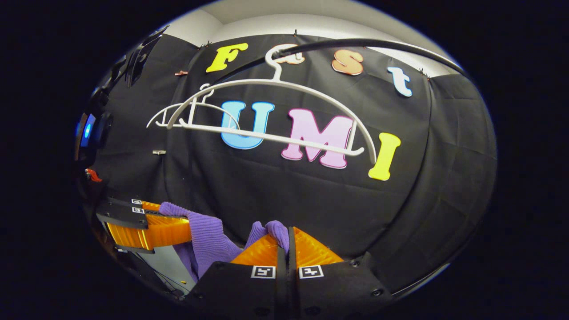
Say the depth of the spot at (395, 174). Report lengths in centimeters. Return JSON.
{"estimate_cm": 64.5}

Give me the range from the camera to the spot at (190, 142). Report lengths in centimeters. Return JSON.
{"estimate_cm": 77.2}

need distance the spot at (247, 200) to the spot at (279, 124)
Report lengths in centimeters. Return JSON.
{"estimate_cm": 51.2}

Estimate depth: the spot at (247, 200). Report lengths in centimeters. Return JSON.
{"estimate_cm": 78.5}

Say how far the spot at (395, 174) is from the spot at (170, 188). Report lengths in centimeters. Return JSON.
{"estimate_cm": 161.6}

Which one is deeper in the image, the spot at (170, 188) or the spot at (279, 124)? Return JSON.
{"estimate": "spot at (170, 188)"}

